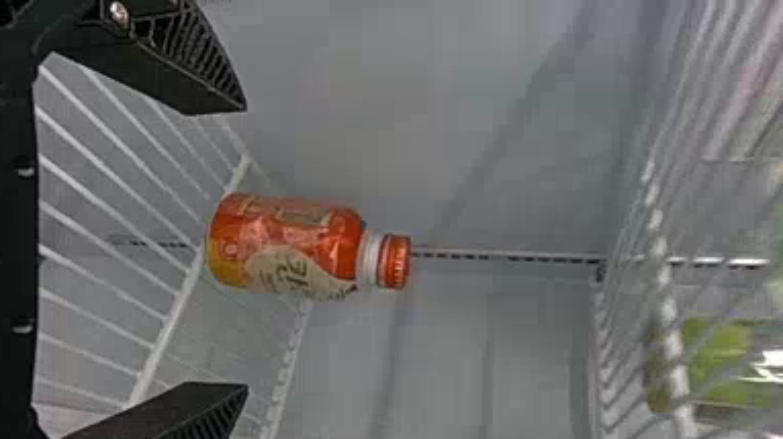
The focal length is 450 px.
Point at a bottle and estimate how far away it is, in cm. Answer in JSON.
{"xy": [293, 246], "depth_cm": 27.4}
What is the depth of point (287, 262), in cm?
27.5
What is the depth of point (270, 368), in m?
0.422
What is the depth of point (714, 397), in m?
0.215
